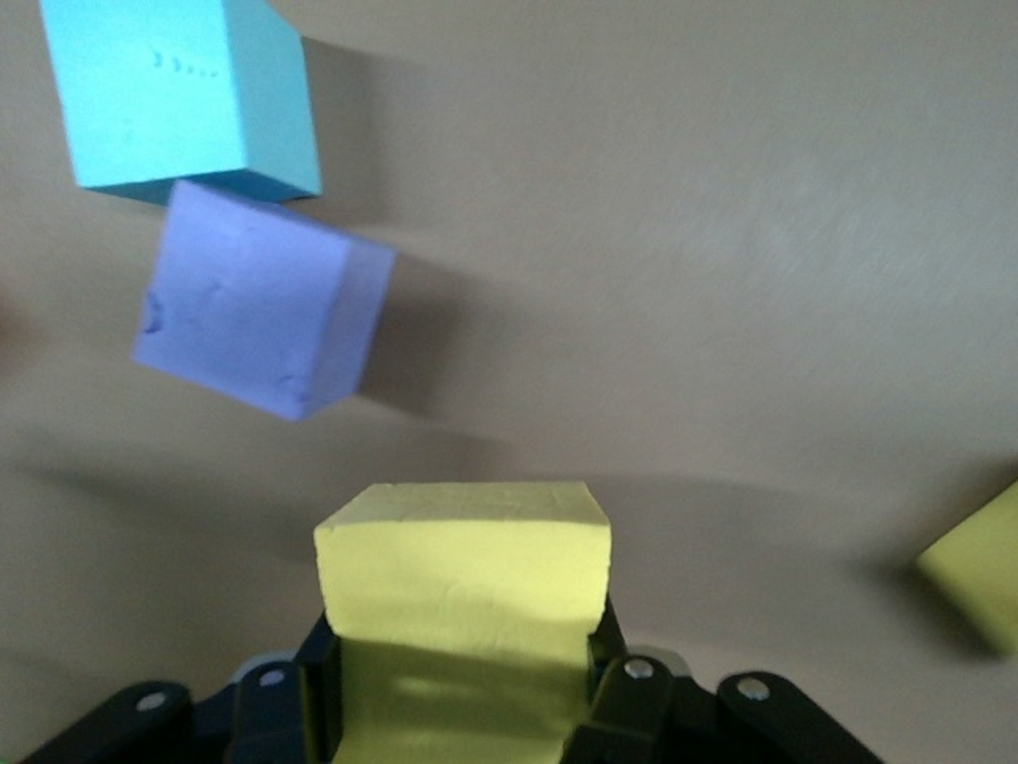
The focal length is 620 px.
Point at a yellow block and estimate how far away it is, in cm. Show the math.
Pixel: (465, 589)
Edges: (330, 623), (597, 623)
Apparent size = 597 − 330 = 267 px
Physical size ≈ 5.7 cm
Distance = focal length × physical size ÷ apparent size = 620 × 5.7 ÷ 267 = 13.2 cm
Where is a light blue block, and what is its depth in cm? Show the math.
Pixel: (178, 88)
Edges: (62, 102), (308, 96)
Apparent size = √((308 − 62)² + (102 − 96)²) = 246 px
Physical size ≈ 7.9 cm
Distance = focal length × physical size ÷ apparent size = 620 × 7.9 ÷ 246 = 19.9 cm
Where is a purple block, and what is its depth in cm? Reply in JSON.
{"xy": [263, 301], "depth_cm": 19.3}
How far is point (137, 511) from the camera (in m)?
0.275
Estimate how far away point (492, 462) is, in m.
0.252
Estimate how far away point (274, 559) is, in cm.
27.0
